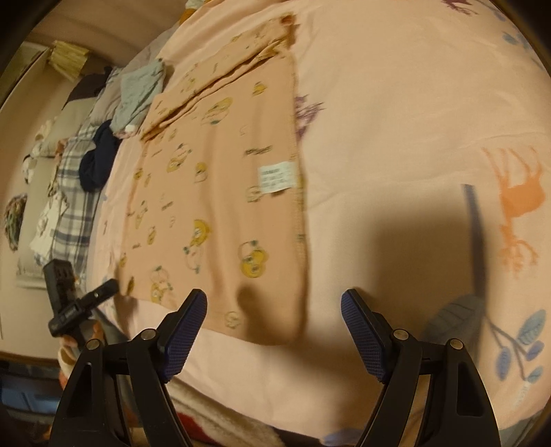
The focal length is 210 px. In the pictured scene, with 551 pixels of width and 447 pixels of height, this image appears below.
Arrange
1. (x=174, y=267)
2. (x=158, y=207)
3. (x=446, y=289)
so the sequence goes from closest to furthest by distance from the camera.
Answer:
(x=446, y=289) → (x=174, y=267) → (x=158, y=207)

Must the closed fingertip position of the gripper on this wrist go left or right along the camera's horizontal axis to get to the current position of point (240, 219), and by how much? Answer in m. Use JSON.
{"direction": "left", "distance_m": 0.028}

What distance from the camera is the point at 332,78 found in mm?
143

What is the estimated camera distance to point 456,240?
0.08m

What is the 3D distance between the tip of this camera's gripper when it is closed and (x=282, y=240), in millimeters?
34

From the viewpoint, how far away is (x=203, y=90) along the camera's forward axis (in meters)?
0.26

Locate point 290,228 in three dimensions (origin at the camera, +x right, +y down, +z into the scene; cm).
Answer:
(0.9, -0.4, 13.3)

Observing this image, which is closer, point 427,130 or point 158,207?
point 427,130

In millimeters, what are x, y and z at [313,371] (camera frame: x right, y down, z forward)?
(23, 83, 109)

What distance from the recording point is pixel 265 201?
148mm

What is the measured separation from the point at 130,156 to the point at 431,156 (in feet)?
2.05

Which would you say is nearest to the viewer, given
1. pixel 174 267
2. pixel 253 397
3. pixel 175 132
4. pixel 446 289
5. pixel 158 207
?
pixel 446 289

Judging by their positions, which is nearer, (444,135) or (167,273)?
(444,135)

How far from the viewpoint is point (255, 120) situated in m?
0.17

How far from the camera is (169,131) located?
0.978ft

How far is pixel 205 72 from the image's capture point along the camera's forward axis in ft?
0.96

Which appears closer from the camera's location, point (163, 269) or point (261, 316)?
point (261, 316)

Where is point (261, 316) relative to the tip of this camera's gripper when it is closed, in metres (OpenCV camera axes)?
(-0.011, 0.017, 0.004)

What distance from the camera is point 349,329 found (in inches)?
3.73

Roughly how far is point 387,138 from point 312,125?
0.06m

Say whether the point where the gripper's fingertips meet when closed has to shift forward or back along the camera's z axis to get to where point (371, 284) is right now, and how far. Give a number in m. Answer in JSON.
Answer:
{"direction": "back", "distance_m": 0.025}

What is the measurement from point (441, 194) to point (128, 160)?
628 mm

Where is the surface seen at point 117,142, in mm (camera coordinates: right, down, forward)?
(-560, -328, 540)

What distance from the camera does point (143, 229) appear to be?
0.867 ft

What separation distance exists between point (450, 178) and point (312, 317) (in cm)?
11.6

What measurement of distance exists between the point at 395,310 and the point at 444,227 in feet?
0.17

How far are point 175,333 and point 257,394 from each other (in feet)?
0.33
